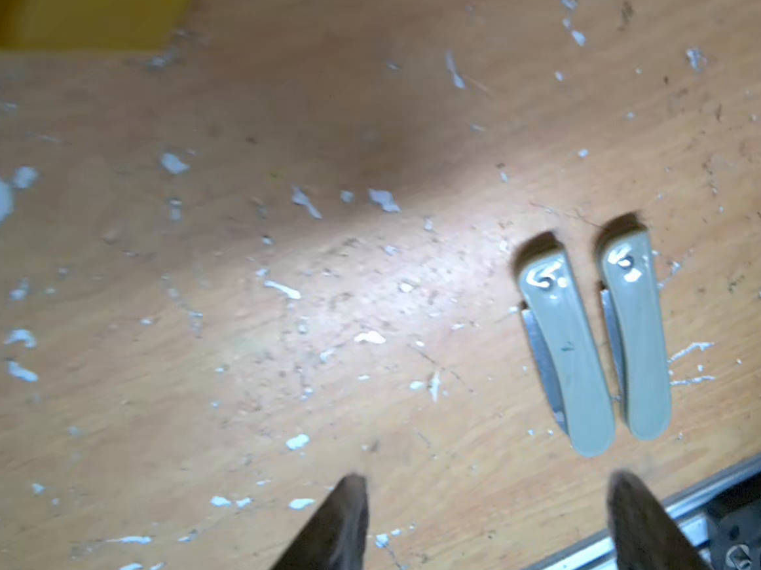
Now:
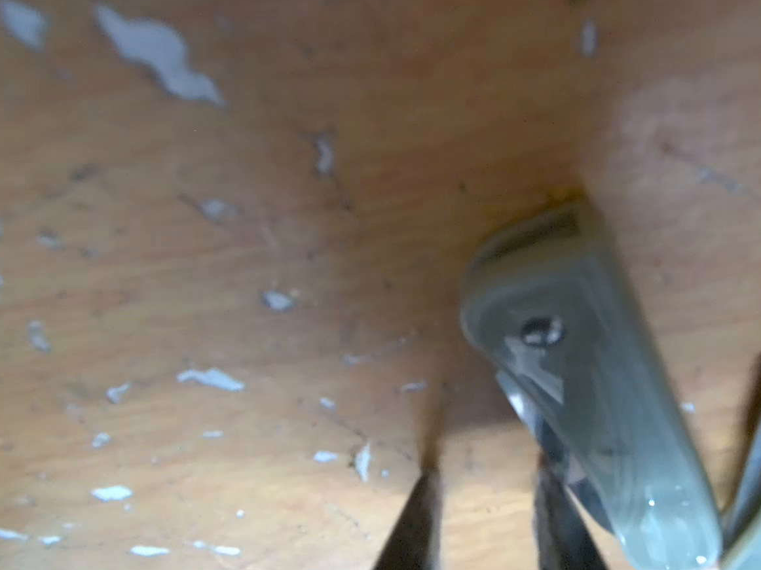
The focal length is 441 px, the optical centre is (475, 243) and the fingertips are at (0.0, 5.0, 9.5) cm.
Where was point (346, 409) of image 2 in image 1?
[427, 346]
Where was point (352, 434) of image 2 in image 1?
[430, 364]
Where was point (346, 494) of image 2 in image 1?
[423, 415]
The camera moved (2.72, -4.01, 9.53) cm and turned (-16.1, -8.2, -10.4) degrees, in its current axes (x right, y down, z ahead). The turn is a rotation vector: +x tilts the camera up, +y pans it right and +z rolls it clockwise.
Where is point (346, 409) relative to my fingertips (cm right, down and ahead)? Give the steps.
Same point in image 1: (427, 346)
Lens distortion: small
With the camera's turn undone = (427, 346) rotated by (16.1, 8.2, 10.4) degrees = (485, 216)
Disparity in y = 216 − 409 = -193 px
Pixels from centre = 216 − 243 = -27 px
Depth = (focal length × move down − pixels from centre × move ahead) / disparity = (441 × (-4.01) − (-27) × 9.53) / (-193) = (-1768.41 − (-257.31)) / (-193) = -1511.1 / (-193) = 7.8 cm
Right of the camera = (x − centre x) × depth / focal length = (346 − 475) × 7.8 / 441 = -2.3 cm
Down from the camera = (y − centre y) × depth / focal length = (409 − 243) × 7.8 / 441 = 2.9 cm
From the fingertips = (right, down, depth) − fingertips = (-2.3, 2.9, 7.8) − (0.0, 5.0, 9.5) = (-2.3, -2.1, -1.7) cm
If I closed now, would that point be between the fingertips? no
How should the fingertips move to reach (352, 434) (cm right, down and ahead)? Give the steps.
Same point in image 1: (430, 364)
Lens distortion: small
With the camera's turn undone = (430, 364) rotated by (16.1, 8.2, 10.4) degrees = (485, 233)
Disparity in y = 233 − 434 = -201 px
Pixels from centre = 233 − 243 = -10 px
Depth = (focal length × move down − pixels from centre × move ahead) / disparity = (441 × (-4.01) − (-10) × 9.53) / (-201) = (-1768.41 − (-95.3)) / (-201) = -1673.11 / (-201) = 8.3 cm
Right of the camera ≈ -2.3 cm
Down from the camera ≈ 3.4 cm
From the fingertips = (right, down, depth) − fingertips = (-2.3, 3.4, 8.3) − (0.0, 5.0, 9.5) = (-2.3, -1.6, -1.2) cm
If I closed now, would that point be between the fingertips? no
